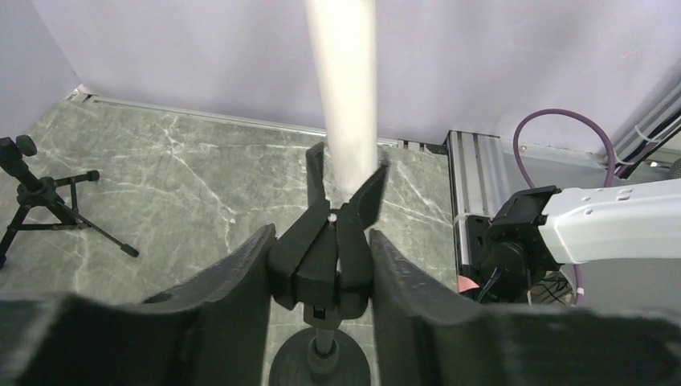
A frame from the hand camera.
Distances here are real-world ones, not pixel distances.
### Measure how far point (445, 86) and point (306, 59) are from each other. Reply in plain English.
Roughly 23.4 cm.

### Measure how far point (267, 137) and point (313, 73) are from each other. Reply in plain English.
Roughly 13.4 cm.

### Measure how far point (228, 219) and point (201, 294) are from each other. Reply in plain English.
Roughly 43.5 cm.

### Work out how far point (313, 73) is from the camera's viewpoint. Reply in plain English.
Depth: 58.5 cm.

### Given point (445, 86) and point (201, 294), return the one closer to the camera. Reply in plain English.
It's point (201, 294).

